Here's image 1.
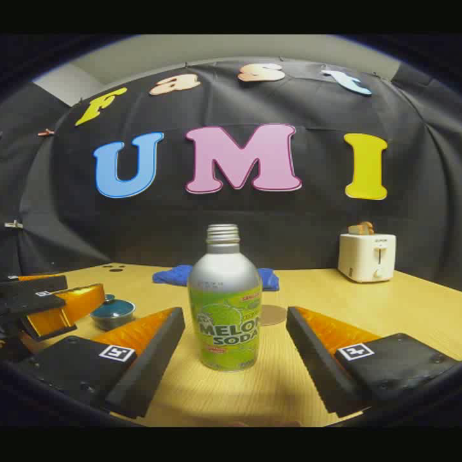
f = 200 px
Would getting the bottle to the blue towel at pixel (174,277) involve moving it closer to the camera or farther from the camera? farther
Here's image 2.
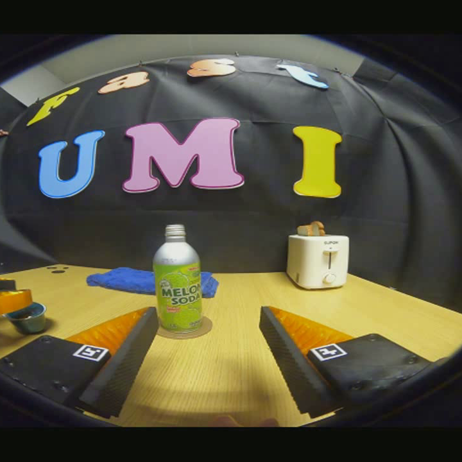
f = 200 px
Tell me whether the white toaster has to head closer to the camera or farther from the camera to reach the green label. closer
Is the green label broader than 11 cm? no
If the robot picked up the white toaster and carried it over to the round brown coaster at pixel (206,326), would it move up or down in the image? down
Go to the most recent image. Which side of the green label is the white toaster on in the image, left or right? right
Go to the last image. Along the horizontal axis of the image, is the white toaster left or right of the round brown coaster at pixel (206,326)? right
